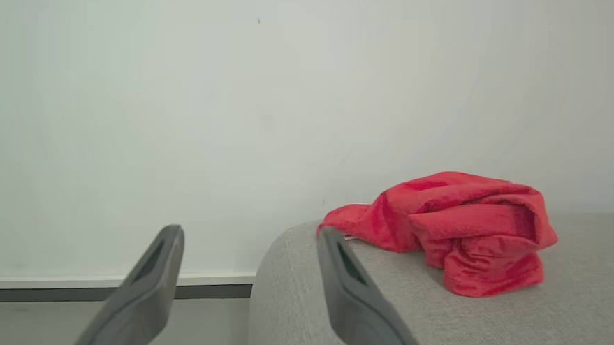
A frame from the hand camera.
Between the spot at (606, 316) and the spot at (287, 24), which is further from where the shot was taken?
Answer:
The spot at (287, 24).
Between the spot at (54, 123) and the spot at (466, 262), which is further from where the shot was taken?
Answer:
The spot at (54, 123).
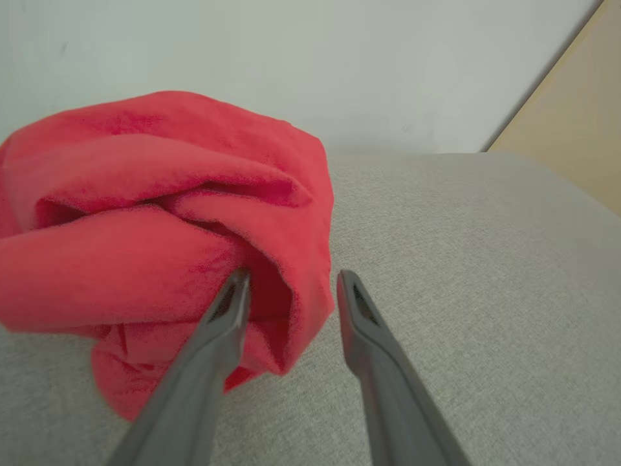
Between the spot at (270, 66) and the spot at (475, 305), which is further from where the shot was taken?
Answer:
The spot at (270, 66).
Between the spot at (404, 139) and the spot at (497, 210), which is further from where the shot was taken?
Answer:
The spot at (404, 139).
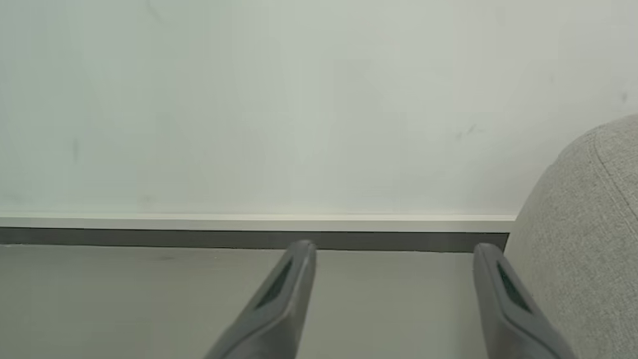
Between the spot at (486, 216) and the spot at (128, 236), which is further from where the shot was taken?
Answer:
The spot at (128, 236).
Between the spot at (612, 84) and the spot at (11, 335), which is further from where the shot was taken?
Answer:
The spot at (11, 335).
